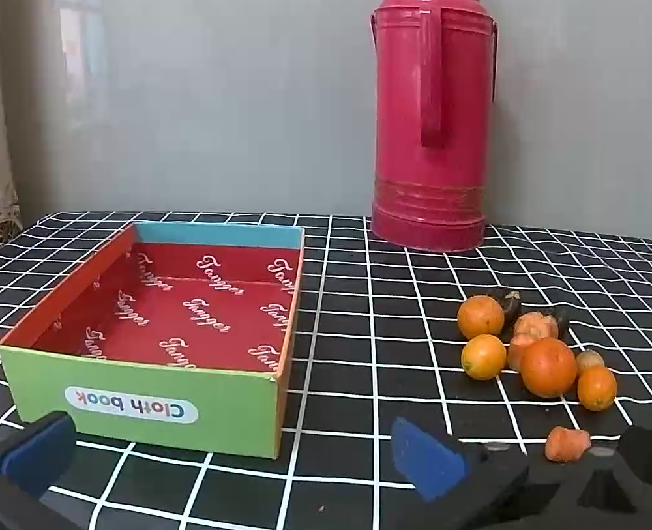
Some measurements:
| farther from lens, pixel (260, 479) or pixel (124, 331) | Pixel (124, 331) |
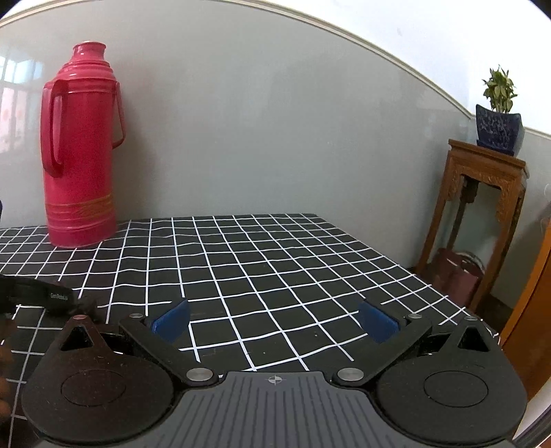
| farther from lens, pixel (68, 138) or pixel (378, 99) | Pixel (378, 99) |
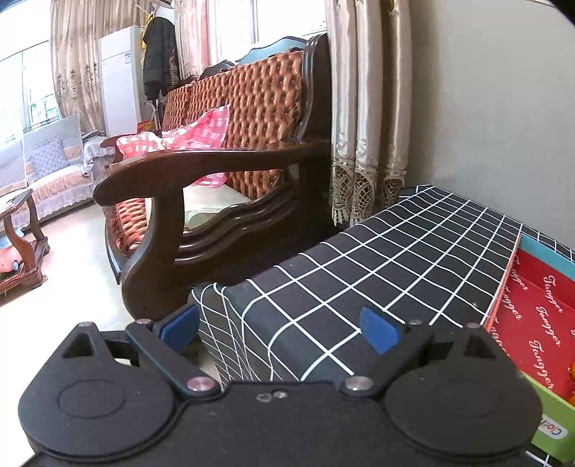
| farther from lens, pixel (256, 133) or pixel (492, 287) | Pixel (256, 133) |
